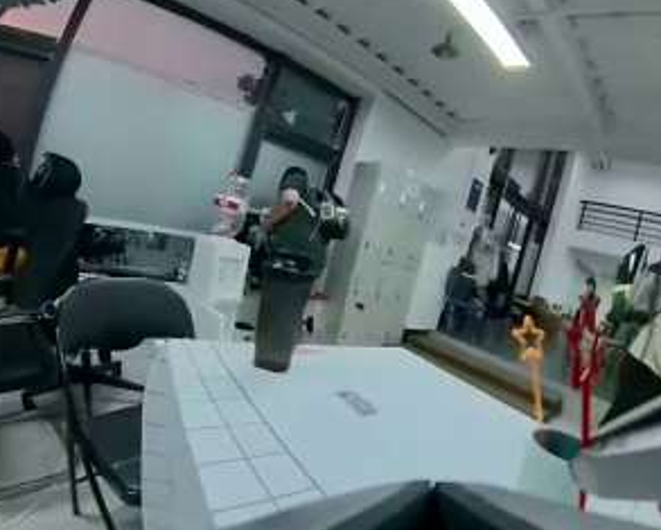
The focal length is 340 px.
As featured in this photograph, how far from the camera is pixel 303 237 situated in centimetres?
259.5

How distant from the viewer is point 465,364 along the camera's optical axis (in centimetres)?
290.4

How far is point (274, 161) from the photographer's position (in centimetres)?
323.0

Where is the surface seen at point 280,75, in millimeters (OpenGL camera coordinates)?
(-512, 1736, -3082)

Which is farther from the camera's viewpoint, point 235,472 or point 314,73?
point 314,73

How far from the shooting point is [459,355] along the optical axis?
10.053ft

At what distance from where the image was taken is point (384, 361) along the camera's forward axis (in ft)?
2.56

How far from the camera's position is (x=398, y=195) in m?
3.13

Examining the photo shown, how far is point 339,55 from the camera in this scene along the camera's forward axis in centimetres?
290.8

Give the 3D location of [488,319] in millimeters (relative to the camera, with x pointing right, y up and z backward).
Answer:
(2264, -765, -4513)

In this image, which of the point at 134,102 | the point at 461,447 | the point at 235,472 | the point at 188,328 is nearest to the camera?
the point at 235,472

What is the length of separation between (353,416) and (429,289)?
3380 millimetres

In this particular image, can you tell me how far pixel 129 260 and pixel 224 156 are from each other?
114.6 centimetres

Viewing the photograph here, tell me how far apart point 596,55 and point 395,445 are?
2861mm

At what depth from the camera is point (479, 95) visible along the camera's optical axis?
310.7 centimetres

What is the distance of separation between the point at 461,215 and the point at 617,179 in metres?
2.52

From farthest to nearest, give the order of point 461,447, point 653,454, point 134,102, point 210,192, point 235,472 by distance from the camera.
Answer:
point 210,192
point 134,102
point 461,447
point 235,472
point 653,454

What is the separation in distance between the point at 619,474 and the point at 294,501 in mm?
293

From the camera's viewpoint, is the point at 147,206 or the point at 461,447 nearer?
the point at 461,447

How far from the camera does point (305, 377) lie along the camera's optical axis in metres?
0.61

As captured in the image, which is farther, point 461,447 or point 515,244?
point 515,244

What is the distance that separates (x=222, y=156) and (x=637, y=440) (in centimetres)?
323.2

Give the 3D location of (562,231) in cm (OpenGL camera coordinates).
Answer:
(325.5, 58.2, -413.5)
